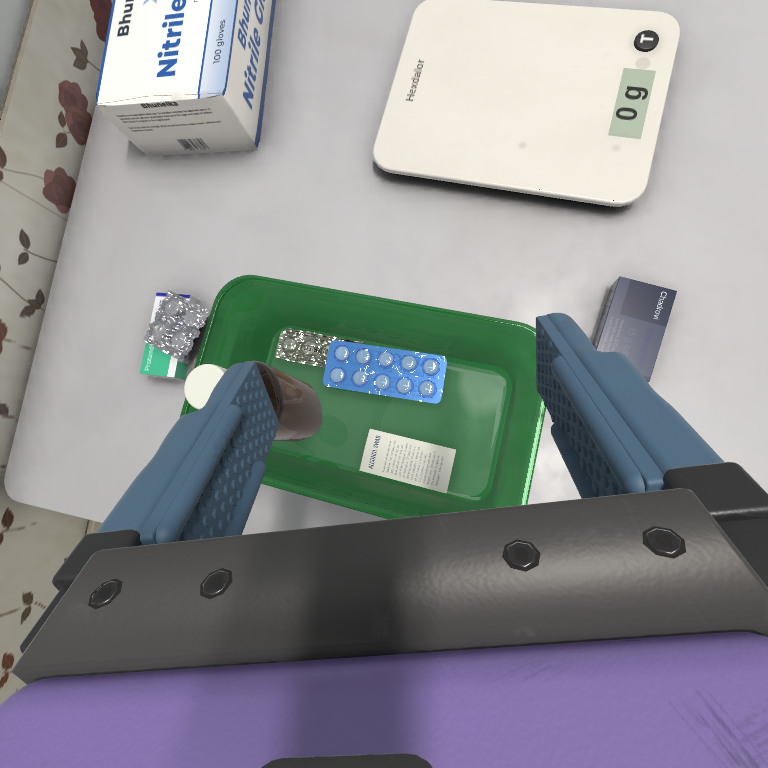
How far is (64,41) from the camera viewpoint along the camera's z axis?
0.42 meters

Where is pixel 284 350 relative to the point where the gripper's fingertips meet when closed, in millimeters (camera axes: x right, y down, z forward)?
(-89, -25, 217)

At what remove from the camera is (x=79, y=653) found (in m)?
0.06

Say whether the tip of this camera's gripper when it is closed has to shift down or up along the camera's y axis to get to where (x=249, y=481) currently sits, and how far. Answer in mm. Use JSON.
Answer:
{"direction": "down", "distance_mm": 33}

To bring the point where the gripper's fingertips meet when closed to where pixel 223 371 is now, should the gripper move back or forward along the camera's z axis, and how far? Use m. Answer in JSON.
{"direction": "forward", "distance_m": 0.078}

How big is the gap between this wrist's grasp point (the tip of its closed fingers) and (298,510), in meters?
0.24

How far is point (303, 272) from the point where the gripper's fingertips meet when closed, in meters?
0.26

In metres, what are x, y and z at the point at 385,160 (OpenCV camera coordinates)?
(0.001, -0.189, 0.370)

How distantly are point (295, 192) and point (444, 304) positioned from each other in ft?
0.57

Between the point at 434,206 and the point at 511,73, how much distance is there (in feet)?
0.41

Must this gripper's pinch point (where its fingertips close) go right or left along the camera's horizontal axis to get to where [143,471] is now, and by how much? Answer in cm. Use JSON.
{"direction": "left", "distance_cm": 6.4}

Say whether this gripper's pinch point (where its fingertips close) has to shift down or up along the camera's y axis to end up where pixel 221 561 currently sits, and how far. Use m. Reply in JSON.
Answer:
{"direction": "down", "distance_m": 0.030}

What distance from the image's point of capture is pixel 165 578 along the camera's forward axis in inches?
2.59

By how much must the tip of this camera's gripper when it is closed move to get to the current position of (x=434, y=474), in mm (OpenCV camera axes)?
(34, 73, 183)

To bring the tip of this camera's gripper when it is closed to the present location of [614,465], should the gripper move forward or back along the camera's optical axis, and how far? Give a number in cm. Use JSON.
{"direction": "back", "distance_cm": 7.0}

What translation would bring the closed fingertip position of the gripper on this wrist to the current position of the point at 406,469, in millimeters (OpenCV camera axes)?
(13, 70, 187)

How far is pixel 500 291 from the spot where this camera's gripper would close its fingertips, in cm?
23.2

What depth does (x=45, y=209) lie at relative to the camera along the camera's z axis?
0.42 meters

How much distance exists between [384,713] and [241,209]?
1.420 feet

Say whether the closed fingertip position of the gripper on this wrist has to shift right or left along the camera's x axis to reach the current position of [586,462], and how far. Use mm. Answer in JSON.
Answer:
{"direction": "right", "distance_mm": 46}
